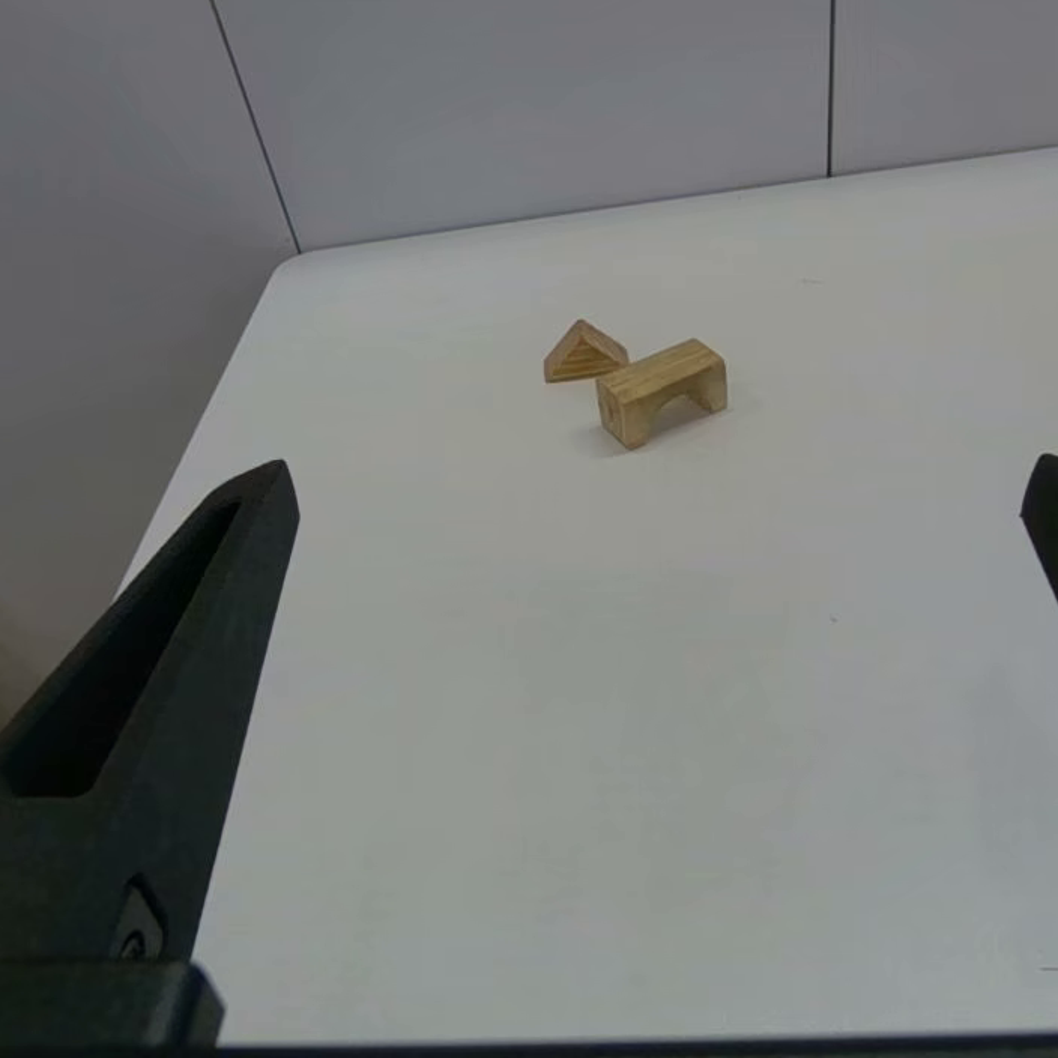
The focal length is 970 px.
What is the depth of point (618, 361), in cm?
54.0
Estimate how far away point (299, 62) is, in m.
0.644
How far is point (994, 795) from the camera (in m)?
0.319
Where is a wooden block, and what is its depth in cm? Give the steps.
Position in the image: (680, 371)
Endpoints: (602, 418), (724, 368)
Size in pixels = √((724 - 602)² + (418 - 368)²) = 132 px
True size ≈ 6.6 cm
Distance = focal length · true size / size in pixels = 970 · 6.6 / 132 = 48.5 cm
